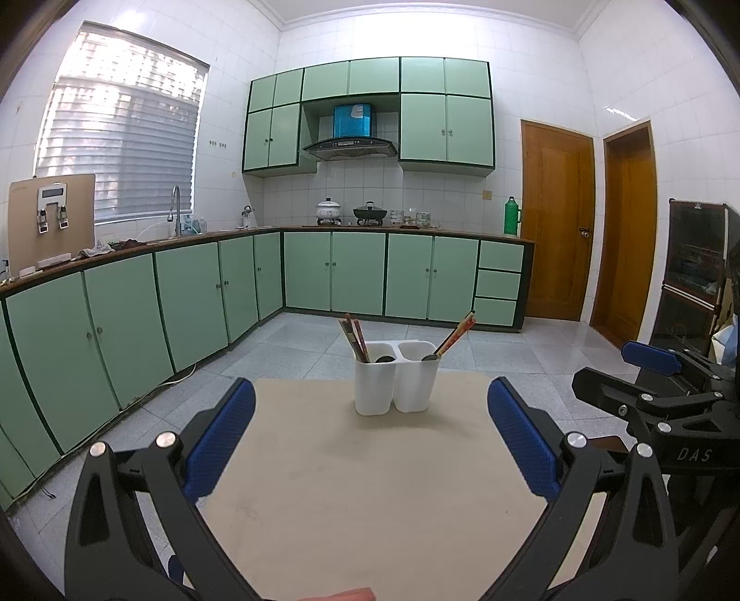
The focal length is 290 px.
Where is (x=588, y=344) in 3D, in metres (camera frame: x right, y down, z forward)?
(1.889, 0.362, 1.936)

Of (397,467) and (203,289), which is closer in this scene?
(397,467)

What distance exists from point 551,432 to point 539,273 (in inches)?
116.21

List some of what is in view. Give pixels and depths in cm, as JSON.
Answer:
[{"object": "white holder", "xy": [397, 384], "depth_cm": 48.5}]

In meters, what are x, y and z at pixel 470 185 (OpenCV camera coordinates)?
(0.932, -1.121, 2.432)

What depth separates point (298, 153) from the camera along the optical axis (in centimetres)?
226.1

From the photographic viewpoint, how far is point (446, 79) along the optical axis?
1786mm

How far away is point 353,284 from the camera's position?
7.799ft

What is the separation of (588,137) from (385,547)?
3509mm

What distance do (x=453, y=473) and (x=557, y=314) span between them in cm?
289.5

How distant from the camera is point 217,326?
1.614 m

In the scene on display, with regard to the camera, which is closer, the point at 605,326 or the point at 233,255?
the point at 233,255

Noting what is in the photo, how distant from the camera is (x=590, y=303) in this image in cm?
237.1

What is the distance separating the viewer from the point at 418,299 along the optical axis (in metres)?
2.290

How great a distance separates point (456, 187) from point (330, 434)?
2.573 metres

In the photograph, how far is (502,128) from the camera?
7.183 feet

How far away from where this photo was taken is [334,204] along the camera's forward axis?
8.057 ft

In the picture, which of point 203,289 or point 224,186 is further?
point 224,186
